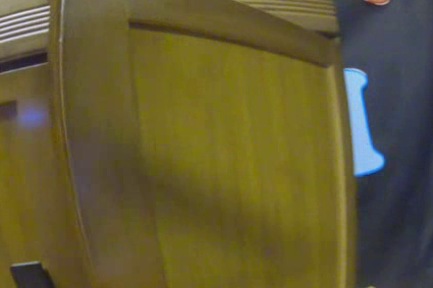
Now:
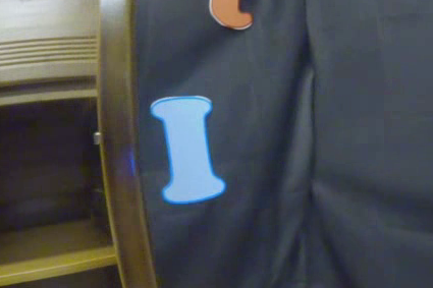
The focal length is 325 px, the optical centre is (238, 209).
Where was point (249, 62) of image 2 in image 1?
[394, 38]
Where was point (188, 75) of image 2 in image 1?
[342, 48]
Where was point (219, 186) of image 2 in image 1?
[379, 161]
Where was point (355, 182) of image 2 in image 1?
out of view
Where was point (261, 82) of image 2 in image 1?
[408, 58]
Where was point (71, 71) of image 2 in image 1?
[299, 24]
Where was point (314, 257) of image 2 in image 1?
out of view
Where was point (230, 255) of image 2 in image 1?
[382, 234]
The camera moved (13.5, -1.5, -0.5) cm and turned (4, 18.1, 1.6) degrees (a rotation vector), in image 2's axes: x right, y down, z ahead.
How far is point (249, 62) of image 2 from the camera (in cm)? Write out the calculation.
In image 1: (394, 38)
Lens distortion: too large to triangulate
Estimated depth ≈ 82.3 cm
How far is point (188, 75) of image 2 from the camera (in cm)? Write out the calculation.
In image 1: (342, 48)
Lens distortion: too large to triangulate
Estimated depth ≈ 73.6 cm
